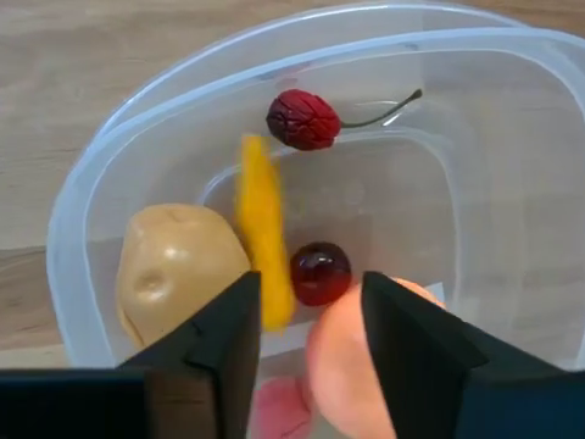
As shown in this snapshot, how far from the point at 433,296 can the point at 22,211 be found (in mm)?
155

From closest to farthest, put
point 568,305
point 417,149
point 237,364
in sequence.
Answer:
point 237,364, point 417,149, point 568,305

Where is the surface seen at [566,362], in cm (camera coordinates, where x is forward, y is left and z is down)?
(19.3, -13.3, 7.0)

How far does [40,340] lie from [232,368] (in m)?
0.13

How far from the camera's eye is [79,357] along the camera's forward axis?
0.16 m

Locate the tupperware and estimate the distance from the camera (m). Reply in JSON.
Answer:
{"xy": [85, 207], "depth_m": 0.141}

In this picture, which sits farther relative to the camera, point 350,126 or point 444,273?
point 444,273

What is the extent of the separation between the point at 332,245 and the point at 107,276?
87 millimetres

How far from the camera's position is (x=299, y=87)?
13.7 centimetres

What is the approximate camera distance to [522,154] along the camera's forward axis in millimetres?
156

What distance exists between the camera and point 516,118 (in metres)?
0.15

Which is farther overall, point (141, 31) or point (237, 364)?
point (141, 31)

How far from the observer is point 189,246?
110 mm

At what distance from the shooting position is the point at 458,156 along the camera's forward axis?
0.15 metres

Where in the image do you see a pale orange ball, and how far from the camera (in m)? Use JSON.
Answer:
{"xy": [335, 354], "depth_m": 0.127}

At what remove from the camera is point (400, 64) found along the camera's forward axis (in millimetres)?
139

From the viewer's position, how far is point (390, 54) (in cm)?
13.8

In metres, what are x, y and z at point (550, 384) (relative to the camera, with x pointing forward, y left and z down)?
(0.044, -0.029, 0.018)

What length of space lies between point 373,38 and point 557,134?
83mm
